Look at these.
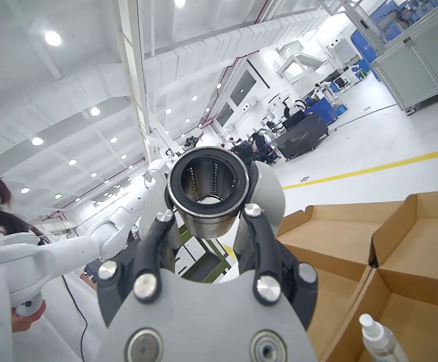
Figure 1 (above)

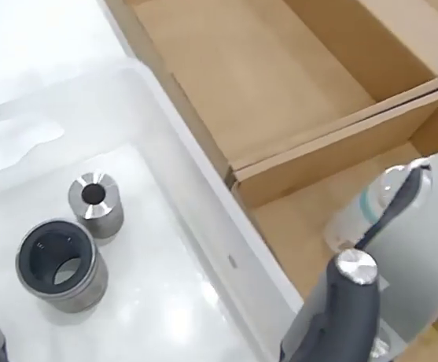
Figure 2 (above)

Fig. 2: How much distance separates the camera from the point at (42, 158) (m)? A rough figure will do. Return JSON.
{"estimate_m": 0.3}
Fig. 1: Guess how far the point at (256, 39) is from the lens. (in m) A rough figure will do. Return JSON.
{"estimate_m": 4.2}
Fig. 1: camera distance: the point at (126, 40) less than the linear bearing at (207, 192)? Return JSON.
{"estimate": false}
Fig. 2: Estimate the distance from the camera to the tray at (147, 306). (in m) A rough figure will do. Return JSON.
{"estimate_m": 0.3}
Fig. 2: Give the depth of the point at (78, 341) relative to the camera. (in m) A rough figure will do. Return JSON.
{"estimate_m": 0.3}
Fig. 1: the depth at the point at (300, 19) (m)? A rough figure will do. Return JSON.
{"estimate_m": 4.4}
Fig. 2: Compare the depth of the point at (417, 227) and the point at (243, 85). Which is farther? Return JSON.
{"estimate": "point at (243, 85)"}
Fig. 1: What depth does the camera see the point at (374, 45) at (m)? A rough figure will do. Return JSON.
{"estimate_m": 1.7}
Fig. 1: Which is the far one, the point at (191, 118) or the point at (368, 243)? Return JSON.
{"estimate": "point at (191, 118)"}
